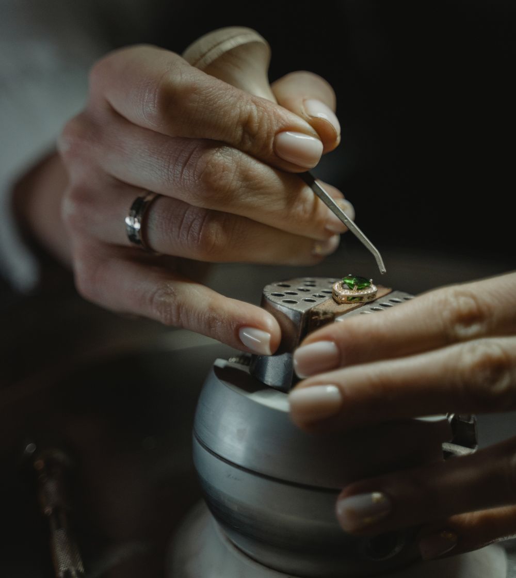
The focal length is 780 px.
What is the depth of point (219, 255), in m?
0.303
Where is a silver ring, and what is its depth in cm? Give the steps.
Location: (138, 220)
Edges: (134, 244), (143, 195)
Span in pixels = √((143 - 134)² + (244 - 195)²) = 50 px
Actual span ≈ 2.0 cm
Distance = focal length × actual span / span in pixels = 780 × 2.0 / 50 = 31.2 cm
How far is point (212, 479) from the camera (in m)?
0.245
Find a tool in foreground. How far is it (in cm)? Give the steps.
Location: (252, 77)
Edges: (213, 32), (385, 271)
Span in pixels = √((385 - 213)² + (271 - 32)²) = 294 px
Actual span ≈ 11.0 cm
Distance = focal length × actual span / span in pixels = 780 × 11.0 / 294 = 29.2 cm
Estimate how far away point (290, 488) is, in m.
0.231
